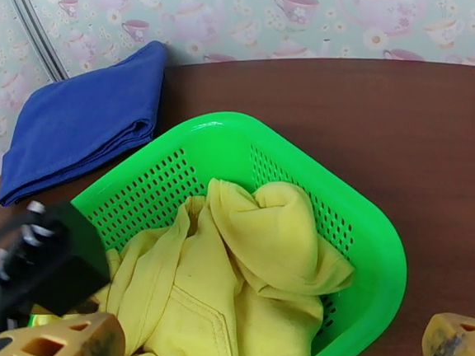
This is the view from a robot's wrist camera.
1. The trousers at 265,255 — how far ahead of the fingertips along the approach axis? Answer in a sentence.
In the pointing direction, the distance still to close between the jaws and the trousers at 265,255 is 136 millimeters.
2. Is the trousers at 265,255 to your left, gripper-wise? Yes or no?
Yes
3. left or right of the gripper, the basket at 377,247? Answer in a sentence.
To line up with the basket at 377,247, the gripper must shift right.
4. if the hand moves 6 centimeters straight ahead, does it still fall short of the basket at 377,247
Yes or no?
Yes
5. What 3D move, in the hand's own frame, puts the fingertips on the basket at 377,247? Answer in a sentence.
The TCP reaches the basket at 377,247 after a tool-frame translation of 57 millimeters to the right, 64 millimeters down and 106 millimeters forward.
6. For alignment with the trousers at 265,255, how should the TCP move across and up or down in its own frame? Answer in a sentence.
The sideways and vertical offset from the gripper's axis to the trousers at 265,255 is 16 millimeters to the left and 98 millimeters down.
